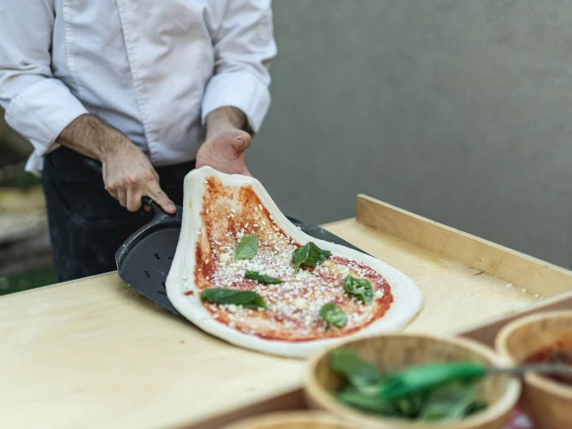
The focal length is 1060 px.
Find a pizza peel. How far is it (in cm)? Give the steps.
Position in the image: (163, 245)
Opposite edges: (117, 255), (366, 253)
Size in pixels = sqrt((366 - 117)^2 + (255 - 253)^2) = 249 px
Physical size ≈ 34.3 cm
Distance from the camera = focal length * physical size / size in pixels = 1060 * 34.3 / 249 = 146.0 cm
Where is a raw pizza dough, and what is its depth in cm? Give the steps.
Position in the image: (273, 259)
Opposite edges: (181, 231), (397, 330)
Size in pixels = sqrt((397 - 181)^2 + (330 - 231)^2) = 238 px
Physical size ≈ 31.7 cm
Distance from the camera = focal length * physical size / size in pixels = 1060 * 31.7 / 238 = 141.2 cm
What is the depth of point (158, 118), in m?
1.671
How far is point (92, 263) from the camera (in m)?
1.722
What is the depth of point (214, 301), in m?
1.354
